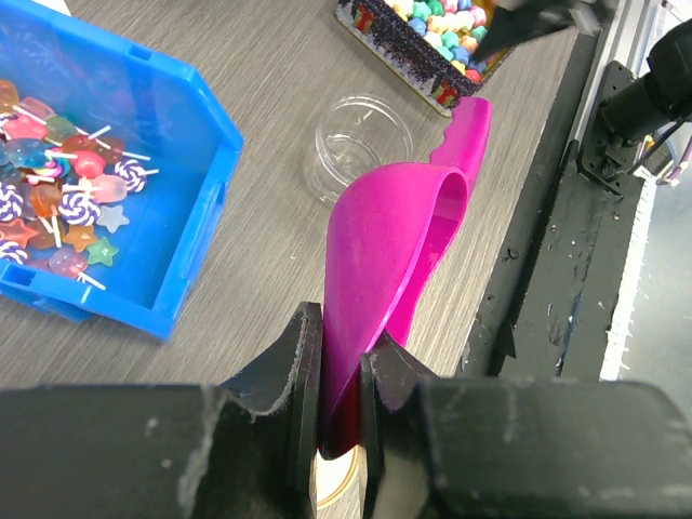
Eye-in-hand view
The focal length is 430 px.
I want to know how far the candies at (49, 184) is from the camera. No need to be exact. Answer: 0.30 m
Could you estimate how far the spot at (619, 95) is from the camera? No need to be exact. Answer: 0.50 m
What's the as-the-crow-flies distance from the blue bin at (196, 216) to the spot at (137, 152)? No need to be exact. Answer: 0.10 m
